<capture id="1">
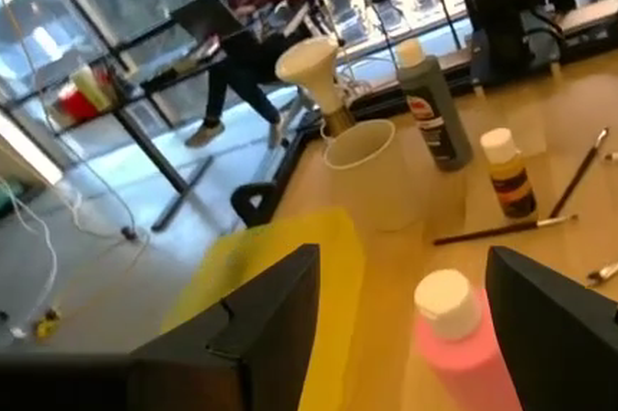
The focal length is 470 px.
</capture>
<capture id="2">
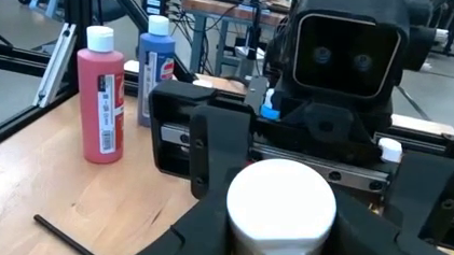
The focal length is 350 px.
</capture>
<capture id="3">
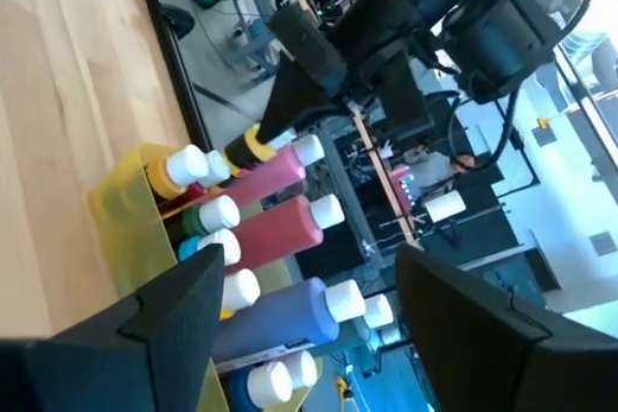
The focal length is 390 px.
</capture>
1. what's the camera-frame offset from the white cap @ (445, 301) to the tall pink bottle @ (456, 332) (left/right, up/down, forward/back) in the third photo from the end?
0.2 in right / 0.6 in down / 0.2 in forward
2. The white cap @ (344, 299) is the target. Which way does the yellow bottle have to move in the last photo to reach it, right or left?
Right
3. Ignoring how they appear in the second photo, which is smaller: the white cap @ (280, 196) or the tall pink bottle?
The white cap
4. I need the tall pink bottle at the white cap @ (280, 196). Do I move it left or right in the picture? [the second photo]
Right
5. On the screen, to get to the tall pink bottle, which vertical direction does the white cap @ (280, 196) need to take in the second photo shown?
Up
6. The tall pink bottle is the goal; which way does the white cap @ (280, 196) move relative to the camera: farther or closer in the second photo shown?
Farther
